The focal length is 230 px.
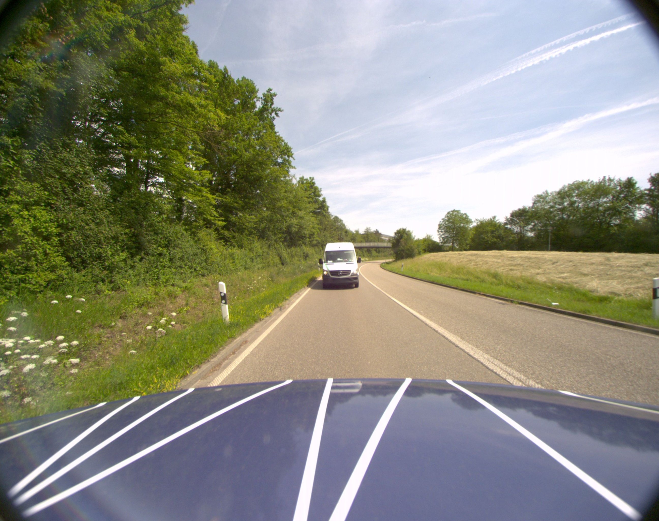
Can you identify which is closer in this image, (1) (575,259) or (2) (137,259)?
(2) (137,259)

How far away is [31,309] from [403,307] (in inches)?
339

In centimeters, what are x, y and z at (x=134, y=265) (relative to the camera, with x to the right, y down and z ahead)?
(-579, 7, 684)

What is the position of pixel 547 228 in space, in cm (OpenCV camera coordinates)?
(3584, -570, 3825)

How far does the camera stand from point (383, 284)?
47.8ft

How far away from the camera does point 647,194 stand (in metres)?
28.8

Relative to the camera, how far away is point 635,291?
7849 millimetres

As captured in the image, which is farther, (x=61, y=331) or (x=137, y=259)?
(x=137, y=259)

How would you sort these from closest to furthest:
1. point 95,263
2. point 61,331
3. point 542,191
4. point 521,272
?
point 61,331
point 95,263
point 521,272
point 542,191

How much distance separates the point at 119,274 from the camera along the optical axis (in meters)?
6.67

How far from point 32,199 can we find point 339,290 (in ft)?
33.4

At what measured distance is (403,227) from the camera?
203 ft

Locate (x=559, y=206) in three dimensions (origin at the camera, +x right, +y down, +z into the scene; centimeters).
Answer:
(3692, -912, 3742)

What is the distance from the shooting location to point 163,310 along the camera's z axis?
6.00 meters

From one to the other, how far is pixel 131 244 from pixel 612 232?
5439cm

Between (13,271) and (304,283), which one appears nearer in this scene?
(13,271)

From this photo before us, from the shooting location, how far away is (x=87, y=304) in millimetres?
5082

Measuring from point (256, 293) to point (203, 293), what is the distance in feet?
9.60

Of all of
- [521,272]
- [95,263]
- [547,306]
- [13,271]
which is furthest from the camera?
[521,272]

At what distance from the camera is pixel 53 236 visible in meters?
4.83

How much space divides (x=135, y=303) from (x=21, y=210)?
107 inches

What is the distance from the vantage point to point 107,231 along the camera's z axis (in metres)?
6.26

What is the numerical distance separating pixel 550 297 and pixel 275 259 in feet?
56.9
